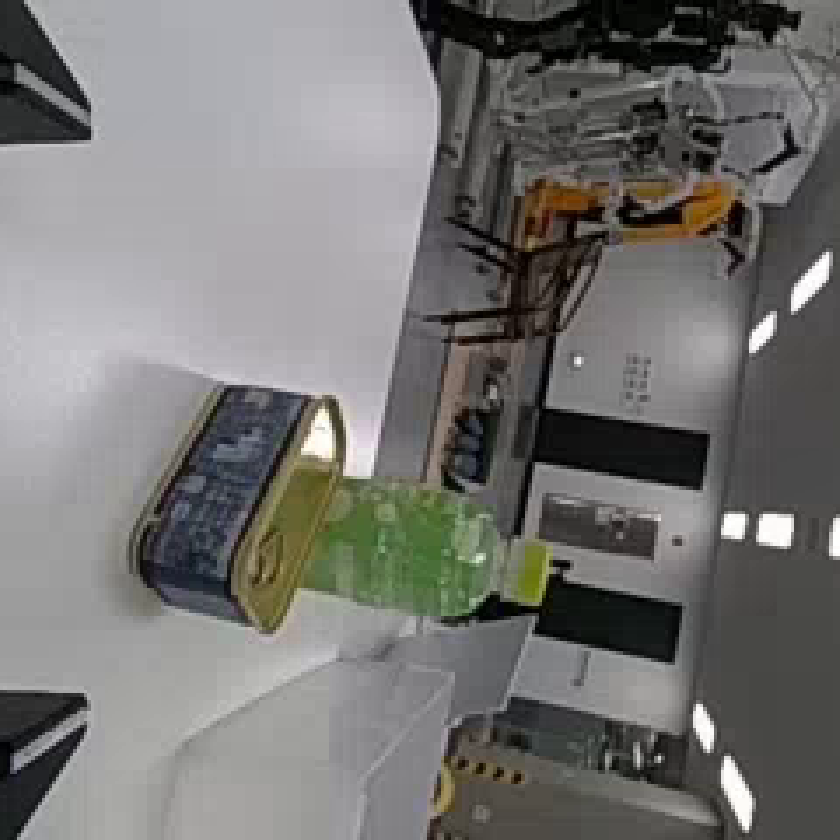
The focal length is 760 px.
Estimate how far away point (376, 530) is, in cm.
34.8
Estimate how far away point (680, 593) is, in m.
10.56
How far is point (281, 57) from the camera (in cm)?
35.7
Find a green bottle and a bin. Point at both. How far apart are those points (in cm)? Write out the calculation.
Green bottle: pixel (400, 547), depth ~ 34.5 cm
Bin: pixel (316, 747), depth ~ 37.1 cm
Offset across the image ~ 11.2 cm
Depth offset = 37.1 - 34.5 = 2.6 cm
Total distance = sqrt(offset across the image**2 + depth offset**2) = sqrt(11.2**2 + 2.6**2) = 11.5 cm
